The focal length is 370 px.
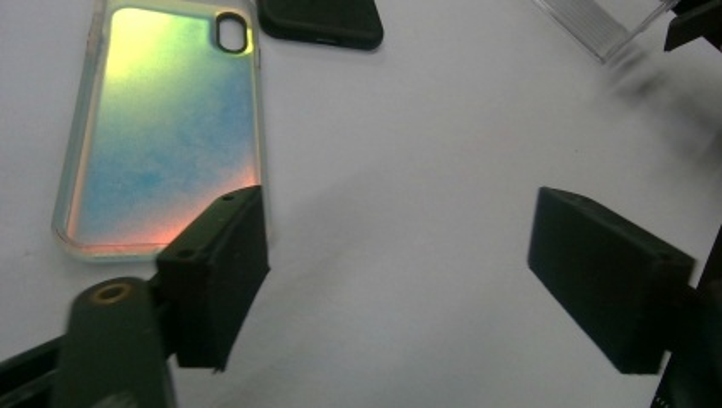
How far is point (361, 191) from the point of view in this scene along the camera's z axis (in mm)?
185

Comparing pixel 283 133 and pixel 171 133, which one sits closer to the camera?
pixel 171 133

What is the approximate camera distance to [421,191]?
0.647ft

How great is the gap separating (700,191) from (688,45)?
0.234 m

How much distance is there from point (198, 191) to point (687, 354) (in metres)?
0.160

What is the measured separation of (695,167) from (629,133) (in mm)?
69

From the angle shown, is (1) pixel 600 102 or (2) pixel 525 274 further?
(1) pixel 600 102

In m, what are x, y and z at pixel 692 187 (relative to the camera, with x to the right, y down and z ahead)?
(0.261, -0.013, 0.289)

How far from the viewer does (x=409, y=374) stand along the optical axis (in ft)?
0.498

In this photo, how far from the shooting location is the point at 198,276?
6.5 centimetres

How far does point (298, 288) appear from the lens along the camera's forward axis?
0.500 feet

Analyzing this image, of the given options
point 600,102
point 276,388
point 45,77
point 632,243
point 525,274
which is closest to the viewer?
point 632,243

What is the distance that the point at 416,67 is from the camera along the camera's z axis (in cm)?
24.2

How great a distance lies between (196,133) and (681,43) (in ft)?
1.195

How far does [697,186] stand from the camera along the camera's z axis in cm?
29.3

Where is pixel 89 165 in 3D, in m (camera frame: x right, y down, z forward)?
(-0.109, -0.015, 0.146)

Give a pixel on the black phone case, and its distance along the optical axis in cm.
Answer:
(320, 21), 21.7 cm

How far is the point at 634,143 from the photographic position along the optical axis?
290mm
